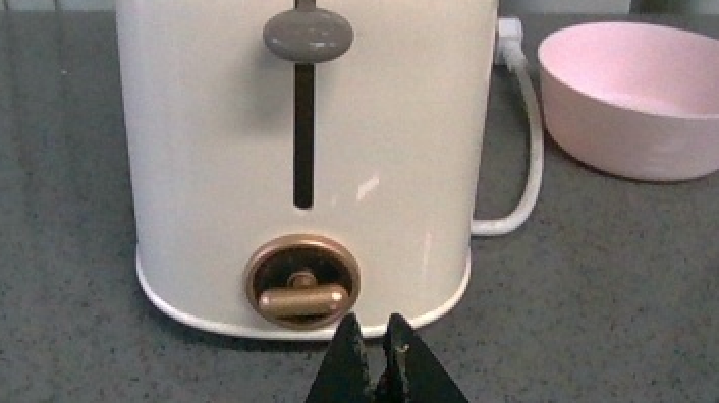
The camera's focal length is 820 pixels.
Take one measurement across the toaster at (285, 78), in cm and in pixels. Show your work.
Physical span ≈ 11.8 cm
Edge pixels: (123, 78), (487, 78)
Span in pixels = 487 − 123 = 364 px
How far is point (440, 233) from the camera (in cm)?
28.1
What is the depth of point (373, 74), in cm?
24.4
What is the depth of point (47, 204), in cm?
39.4
